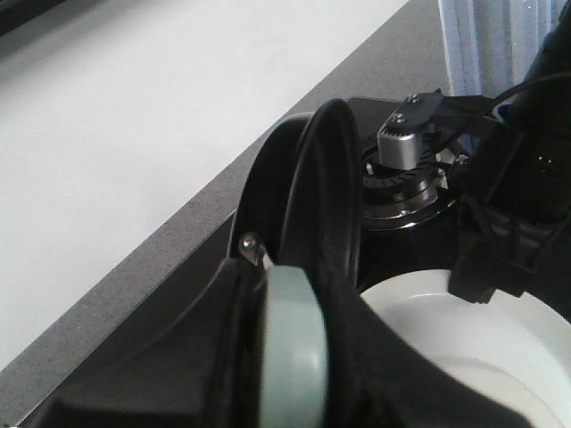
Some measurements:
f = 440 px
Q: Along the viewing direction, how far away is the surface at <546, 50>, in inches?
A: 9.2 in
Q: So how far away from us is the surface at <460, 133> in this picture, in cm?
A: 27.0 cm
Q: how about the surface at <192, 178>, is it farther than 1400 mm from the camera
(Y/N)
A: N
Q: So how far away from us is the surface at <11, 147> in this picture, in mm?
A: 479 mm
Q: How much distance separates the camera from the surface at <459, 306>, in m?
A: 0.345 m
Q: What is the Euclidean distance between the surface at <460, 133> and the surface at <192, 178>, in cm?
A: 46.0 cm
